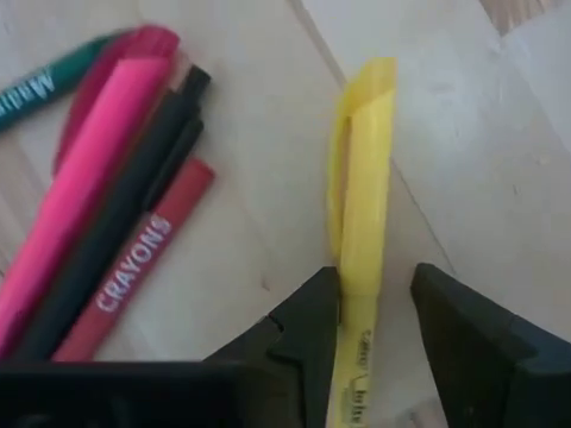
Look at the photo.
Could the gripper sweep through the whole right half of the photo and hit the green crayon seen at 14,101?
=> No
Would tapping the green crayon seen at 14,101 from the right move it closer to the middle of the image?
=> No
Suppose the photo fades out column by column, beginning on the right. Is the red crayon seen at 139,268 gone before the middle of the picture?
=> No
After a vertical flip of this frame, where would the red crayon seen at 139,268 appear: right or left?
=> Left
